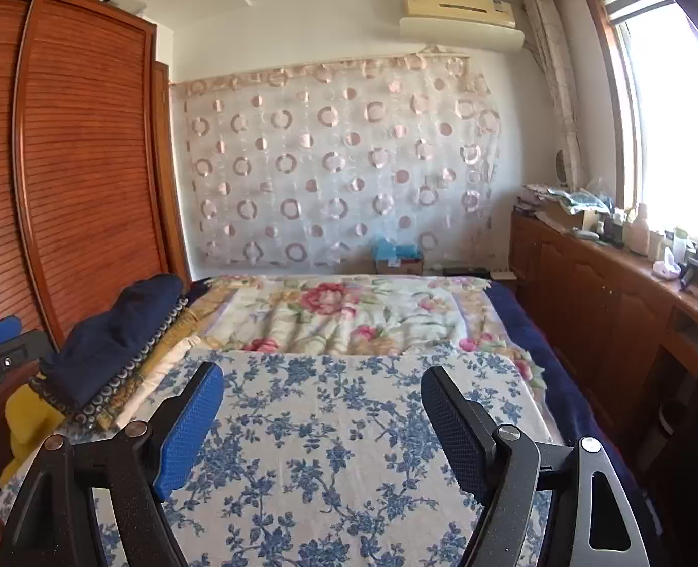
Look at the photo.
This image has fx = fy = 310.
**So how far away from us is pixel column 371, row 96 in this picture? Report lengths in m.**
1.79

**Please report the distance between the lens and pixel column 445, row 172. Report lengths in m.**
1.93

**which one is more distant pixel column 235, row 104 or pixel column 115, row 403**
pixel column 235, row 104

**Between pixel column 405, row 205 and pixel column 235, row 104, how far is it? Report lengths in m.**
1.39

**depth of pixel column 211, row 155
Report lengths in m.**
1.96

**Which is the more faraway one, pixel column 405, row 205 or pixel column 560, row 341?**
pixel column 405, row 205

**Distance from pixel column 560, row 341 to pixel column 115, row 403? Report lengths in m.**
1.86

